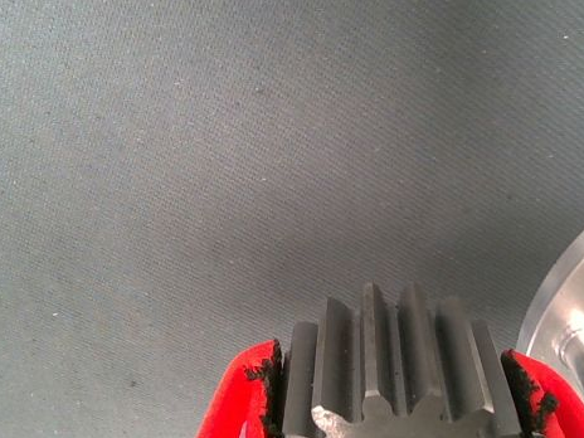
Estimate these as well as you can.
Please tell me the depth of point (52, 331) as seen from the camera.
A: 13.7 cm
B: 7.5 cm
A
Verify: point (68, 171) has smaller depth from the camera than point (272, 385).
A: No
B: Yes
A
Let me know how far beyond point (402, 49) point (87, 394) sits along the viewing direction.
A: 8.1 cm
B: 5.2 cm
B
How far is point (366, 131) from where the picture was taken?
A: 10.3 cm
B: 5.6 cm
A
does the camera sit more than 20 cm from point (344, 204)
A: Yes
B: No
B
